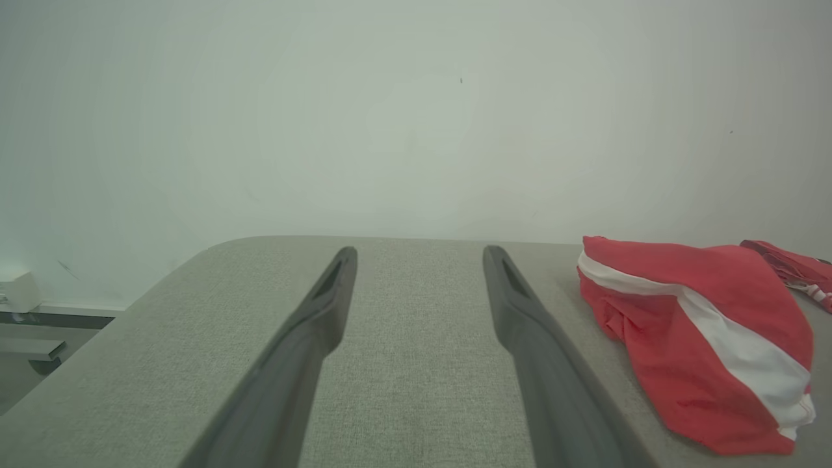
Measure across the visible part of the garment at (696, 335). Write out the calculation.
Actual span ≈ 14.1 cm
Endpoints: (690, 438), (702, 248)
Apparent span = √((702 − 690)² + (438 − 248)²) = 190 px
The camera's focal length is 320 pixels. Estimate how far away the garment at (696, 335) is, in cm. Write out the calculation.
Depth = focal length × actual span ÷ apparent span = 320 × 14.1 ÷ 190 = 23.7 cm
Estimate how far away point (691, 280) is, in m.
0.234
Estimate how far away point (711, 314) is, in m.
0.226
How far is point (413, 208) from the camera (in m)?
0.653
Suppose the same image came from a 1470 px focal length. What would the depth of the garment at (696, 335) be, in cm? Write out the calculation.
Depth = focal length × actual span ÷ apparent span = 1470 × 14.1 ÷ 190 = 109.1 cm
